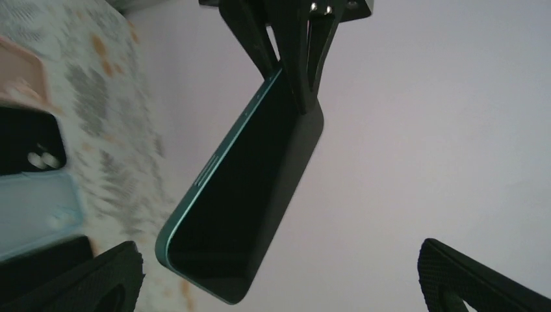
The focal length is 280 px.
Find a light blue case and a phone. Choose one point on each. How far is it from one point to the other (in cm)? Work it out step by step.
Light blue case: pixel (41, 207), depth ≈ 31.6 cm
Phone: pixel (217, 233), depth ≈ 13.3 cm
Offset in the image plane ≈ 24.2 cm
Depth offset = 31.6 − 13.3 = 18.3 cm
Straight-line distance = √(offset in the image plane² + depth offset²) = √(24.2² + 18.3²) = 30.3 cm
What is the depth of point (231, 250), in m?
0.141
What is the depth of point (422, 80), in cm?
57.1
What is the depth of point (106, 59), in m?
0.512
